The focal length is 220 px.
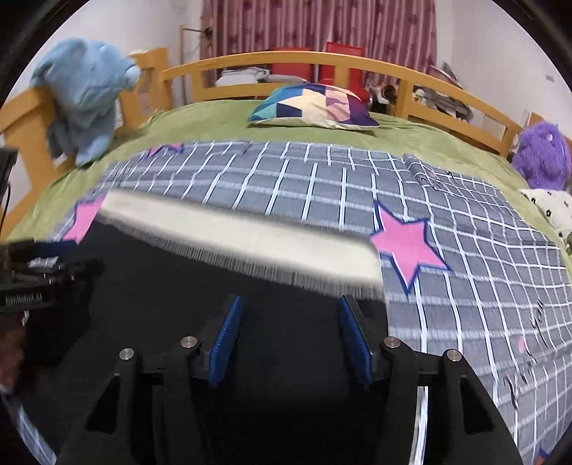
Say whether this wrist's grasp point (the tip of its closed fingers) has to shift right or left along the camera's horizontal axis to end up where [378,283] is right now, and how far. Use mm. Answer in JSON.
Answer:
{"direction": "right", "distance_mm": 50}

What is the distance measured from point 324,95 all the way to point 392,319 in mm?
651

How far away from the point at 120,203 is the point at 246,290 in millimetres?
177

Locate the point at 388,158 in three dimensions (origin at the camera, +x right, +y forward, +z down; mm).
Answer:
(202, 396, -175)

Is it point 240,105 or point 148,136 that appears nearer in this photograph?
point 148,136

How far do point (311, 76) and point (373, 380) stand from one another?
2.158 meters

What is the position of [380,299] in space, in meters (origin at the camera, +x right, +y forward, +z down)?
(0.051, 0.116, 0.031)

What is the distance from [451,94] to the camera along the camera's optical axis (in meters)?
0.589

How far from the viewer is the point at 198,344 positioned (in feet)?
0.227

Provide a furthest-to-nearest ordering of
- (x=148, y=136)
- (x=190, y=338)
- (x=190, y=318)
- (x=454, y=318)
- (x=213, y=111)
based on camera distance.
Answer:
(x=213, y=111), (x=148, y=136), (x=454, y=318), (x=190, y=318), (x=190, y=338)

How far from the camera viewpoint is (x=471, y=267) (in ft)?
0.681

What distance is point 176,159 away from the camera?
14.72 inches

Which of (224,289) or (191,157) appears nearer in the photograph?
(224,289)

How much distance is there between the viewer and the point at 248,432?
0.226ft

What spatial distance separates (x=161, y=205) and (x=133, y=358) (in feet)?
0.475

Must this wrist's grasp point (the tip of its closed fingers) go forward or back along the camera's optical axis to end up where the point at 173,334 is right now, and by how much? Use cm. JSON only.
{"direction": "back", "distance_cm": 2.5}

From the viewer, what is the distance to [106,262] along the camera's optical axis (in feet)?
0.447

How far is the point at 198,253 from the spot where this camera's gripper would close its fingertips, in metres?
0.070

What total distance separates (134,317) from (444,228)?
35.1cm

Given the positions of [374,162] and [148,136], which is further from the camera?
[148,136]

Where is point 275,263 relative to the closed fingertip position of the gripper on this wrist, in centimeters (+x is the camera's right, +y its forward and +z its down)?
(-1.0, 0.2, -2.5)

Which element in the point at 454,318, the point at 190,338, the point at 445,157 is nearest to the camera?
the point at 190,338

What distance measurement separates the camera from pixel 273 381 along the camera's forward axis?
89 millimetres

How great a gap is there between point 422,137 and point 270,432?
32.93 inches

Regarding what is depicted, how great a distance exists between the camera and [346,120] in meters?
0.535

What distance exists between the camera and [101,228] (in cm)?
16.2

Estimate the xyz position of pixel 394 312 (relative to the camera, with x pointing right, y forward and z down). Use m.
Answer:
(0.093, 0.175, 0.060)
